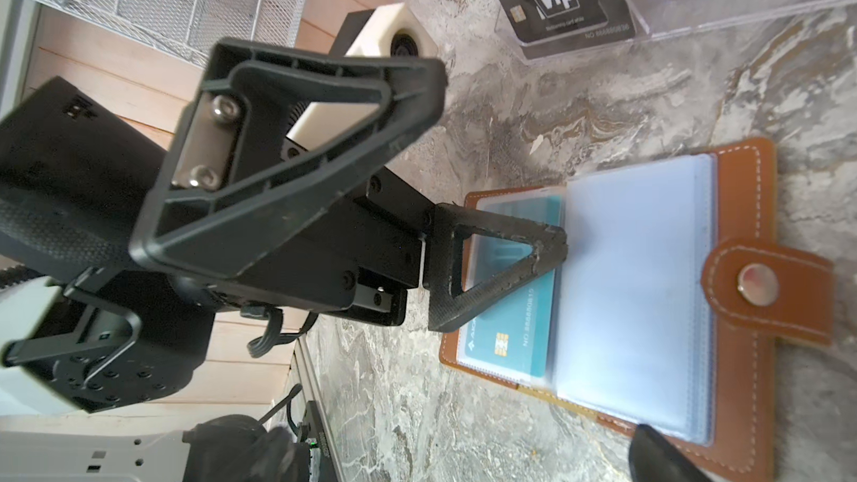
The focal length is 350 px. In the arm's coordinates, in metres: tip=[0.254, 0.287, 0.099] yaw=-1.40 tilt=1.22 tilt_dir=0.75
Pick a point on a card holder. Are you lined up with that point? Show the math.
Card holder: at (738, 456)
Where the gripper would land if lowered straight down: (629, 435)
Offset right in the image ≈ 0.036 m
Offset up in the image ≈ -0.004 m
Image right, in the arm's axes = (cos(yaw), sin(yaw)) = (cos(-1.40), sin(-1.40)) = (0.170, -0.985)
Image up, in the arm's axes = (-sin(yaw), cos(yaw)) = (0.985, 0.170)
Move = offset right × image right + offset up × image up = 0.036 × (0.170, -0.985) + (-0.004) × (0.985, 0.170) = (0.002, -0.036) m
Target = tip + move = (0.254, 0.287) + (0.002, -0.036) = (0.256, 0.251) m
Length of the move = √(0.002² + (-0.036)²) = 0.036 m
Lined up (within 0.02 m)? 0.036 ≥ 0.02, so no
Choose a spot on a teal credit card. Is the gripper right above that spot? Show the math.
Teal credit card: at (502, 340)
Where the gripper would land if lowered straight down: (629, 435)
Offset right in the image ≈ -0.055 m
Offset up in the image ≈ 0.041 m
Image right, in the arm's axes = (cos(yaw), sin(yaw)) = (cos(-1.40), sin(-1.40)) = (0.170, -0.985)
Image up, in the arm's axes = (-sin(yaw), cos(yaw)) = (0.985, 0.170)
Move = offset right × image right + offset up × image up = -0.055 × (0.170, -0.985) + 0.041 × (0.985, 0.170) = (0.031, 0.061) m
Target = tip + move = (0.254, 0.287) + (0.031, 0.061) = (0.285, 0.348) m
Length of the move = √(0.031² + 0.061²) = 0.068 m
Lined up (within 0.02 m)? 0.068 ≥ 0.02, so no
